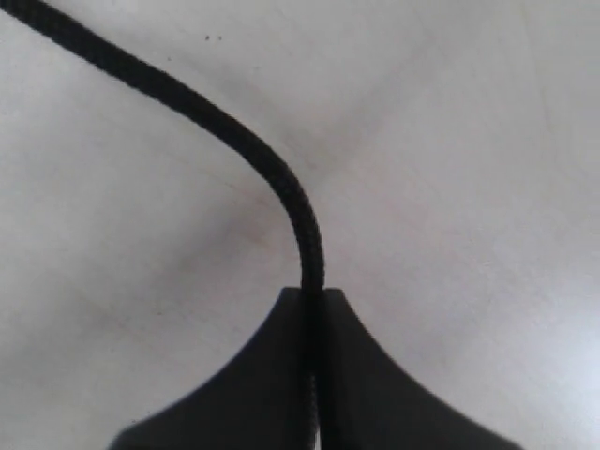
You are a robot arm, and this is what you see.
1. depth of the point at (414, 142)
(a) 14.4 centimeters
(b) 8.6 centimeters
(a) 14.4 centimeters
2. I'd like the distance from the camera to the point at (237, 35).
(a) 12.2 centimeters
(b) 17.1 centimeters
(c) 24.1 centimeters
(a) 12.2 centimeters
3. does the point at (297, 176) sit further than 30 centimeters away from the lens
(a) Yes
(b) No
(b) No
4. Report the depth value at the point at (363, 51).
(a) 8.0 centimeters
(b) 13.1 centimeters
(c) 21.7 centimeters
(b) 13.1 centimeters
5. Quick one: depth of the point at (41, 182)?
(a) 6.1 centimeters
(b) 8.6 centimeters
(c) 12.1 centimeters
(d) 17.0 centimeters
(c) 12.1 centimeters
6. what is distance of the point at (46, 423) to the camera
(a) 9.2 centimeters
(b) 14.0 centimeters
(b) 14.0 centimeters
